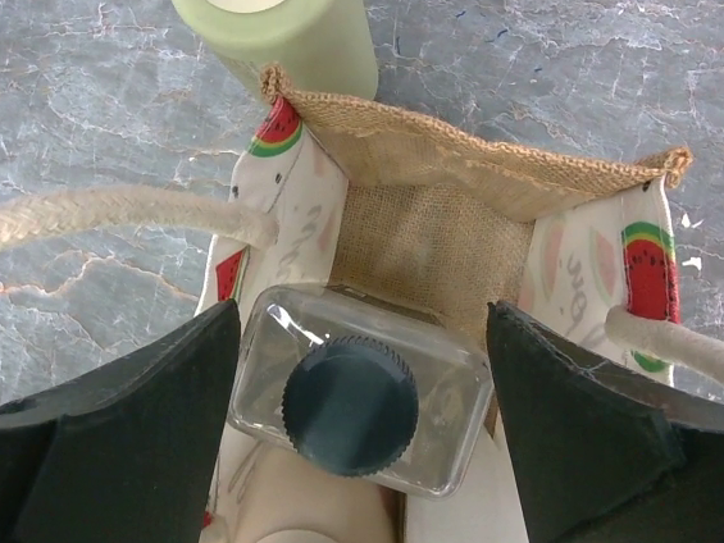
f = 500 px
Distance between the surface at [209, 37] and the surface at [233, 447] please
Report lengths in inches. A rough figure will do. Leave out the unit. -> 6
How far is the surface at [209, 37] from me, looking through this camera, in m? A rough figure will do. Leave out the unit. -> 0.18
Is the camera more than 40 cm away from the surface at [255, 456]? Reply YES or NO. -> NO
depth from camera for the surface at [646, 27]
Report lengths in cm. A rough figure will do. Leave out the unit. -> 29
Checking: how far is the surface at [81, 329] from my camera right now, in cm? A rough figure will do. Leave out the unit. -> 32
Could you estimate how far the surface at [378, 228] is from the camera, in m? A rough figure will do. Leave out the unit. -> 0.30
